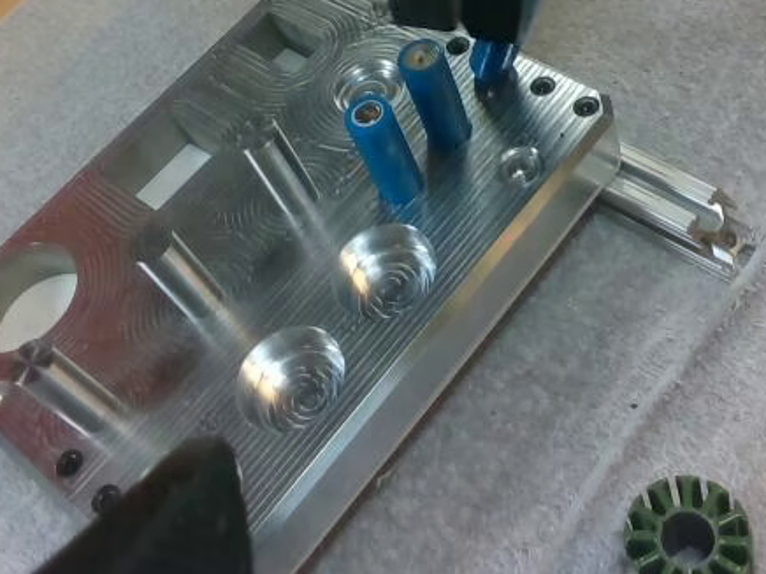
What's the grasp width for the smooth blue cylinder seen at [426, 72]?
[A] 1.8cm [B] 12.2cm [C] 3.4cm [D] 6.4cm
[A]
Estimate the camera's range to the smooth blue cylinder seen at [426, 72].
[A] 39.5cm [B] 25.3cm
[A]
